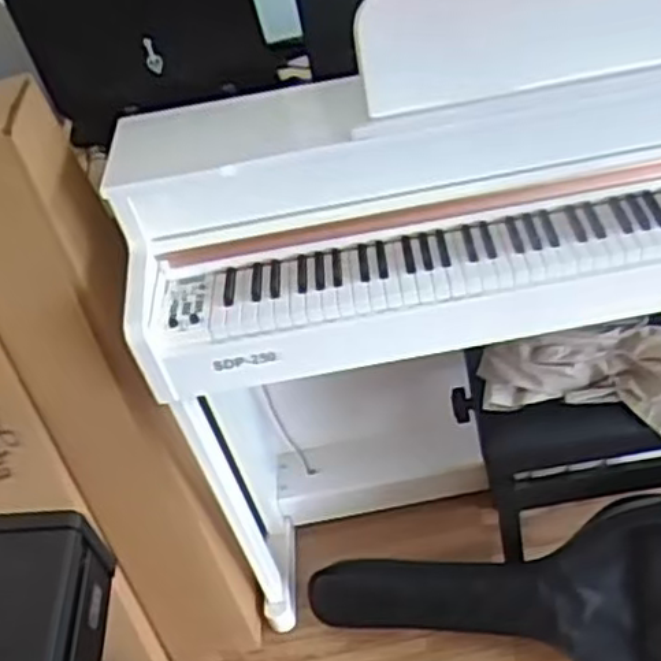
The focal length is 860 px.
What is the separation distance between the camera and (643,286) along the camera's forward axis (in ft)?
3.96

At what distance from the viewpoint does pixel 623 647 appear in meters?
1.34

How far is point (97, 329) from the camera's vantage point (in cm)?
140.4

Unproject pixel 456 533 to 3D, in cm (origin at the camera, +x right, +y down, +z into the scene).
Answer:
(26.2, 42.3, 175.5)

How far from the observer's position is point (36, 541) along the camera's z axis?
1.03 m

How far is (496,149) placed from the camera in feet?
4.24

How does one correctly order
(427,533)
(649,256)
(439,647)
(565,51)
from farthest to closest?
(427,533) → (439,647) → (565,51) → (649,256)

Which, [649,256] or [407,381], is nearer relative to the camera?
[649,256]

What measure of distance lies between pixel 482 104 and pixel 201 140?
45.4 centimetres

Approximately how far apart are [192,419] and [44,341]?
24.6cm

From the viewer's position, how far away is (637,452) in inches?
51.90

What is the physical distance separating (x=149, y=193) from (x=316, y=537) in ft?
2.76

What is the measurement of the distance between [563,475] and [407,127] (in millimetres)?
585

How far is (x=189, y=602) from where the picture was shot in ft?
5.34

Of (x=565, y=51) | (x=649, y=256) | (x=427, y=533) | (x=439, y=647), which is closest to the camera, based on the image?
(x=649, y=256)

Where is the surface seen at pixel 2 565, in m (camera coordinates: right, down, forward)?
(-0.366, 0.268, 1.005)

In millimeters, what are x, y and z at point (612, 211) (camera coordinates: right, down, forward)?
(428, -180, 1304)

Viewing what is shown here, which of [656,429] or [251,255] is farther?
[251,255]

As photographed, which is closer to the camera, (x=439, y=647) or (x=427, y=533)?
(x=439, y=647)

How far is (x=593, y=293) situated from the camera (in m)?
1.22

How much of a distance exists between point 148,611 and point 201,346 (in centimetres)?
60.8

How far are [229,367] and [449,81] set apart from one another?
55.3 centimetres

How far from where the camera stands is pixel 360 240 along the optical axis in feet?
4.48
